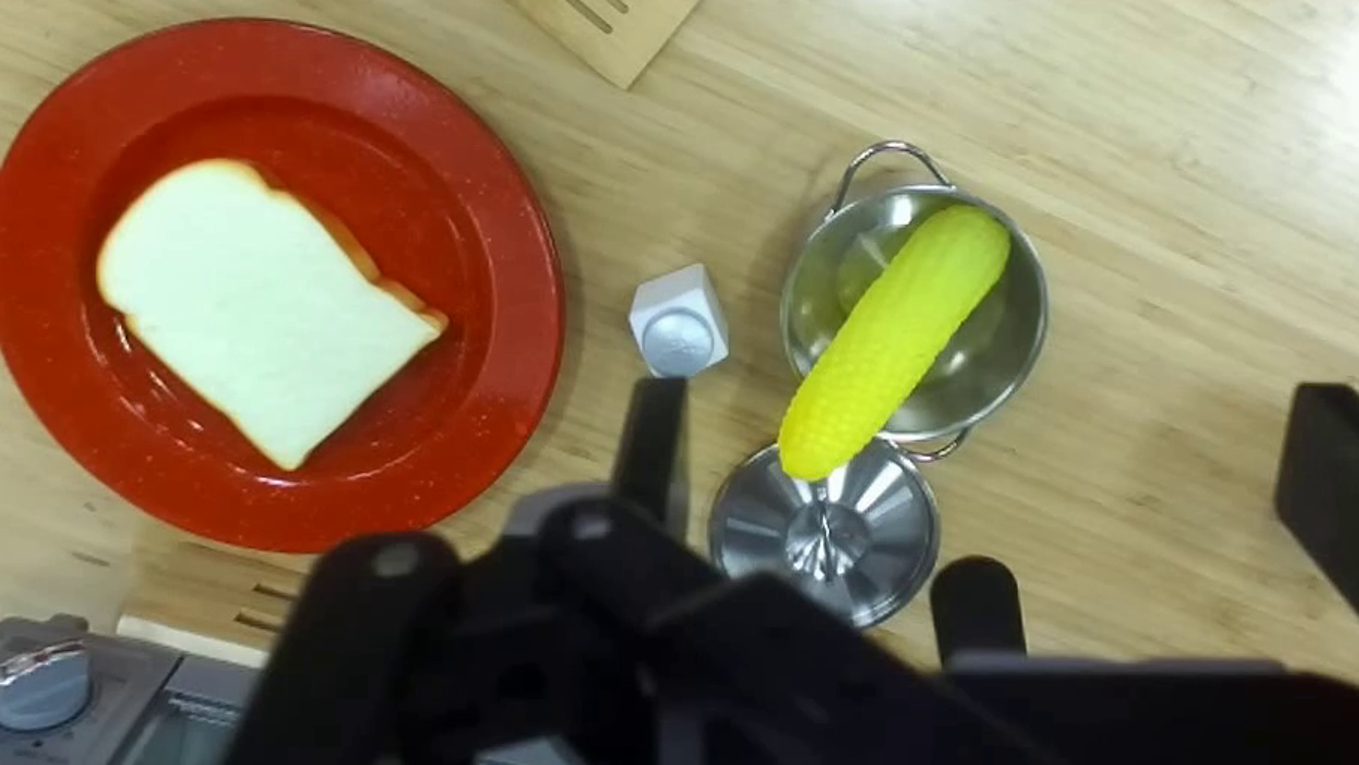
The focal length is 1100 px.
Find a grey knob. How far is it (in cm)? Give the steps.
Location: (39, 687)
Opposite edges: (28, 652), (50, 729)
Size in pixels = sqrt((50 - 28)^2 + (729 - 652)^2) = 80 px
Actual size: about 3.2 cm
Depth = focal length * actual size / size in pixels = 1100 * 3.2 / 80 = 44.0 cm
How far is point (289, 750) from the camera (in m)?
0.08
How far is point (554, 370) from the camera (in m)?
0.52
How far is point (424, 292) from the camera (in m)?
0.52
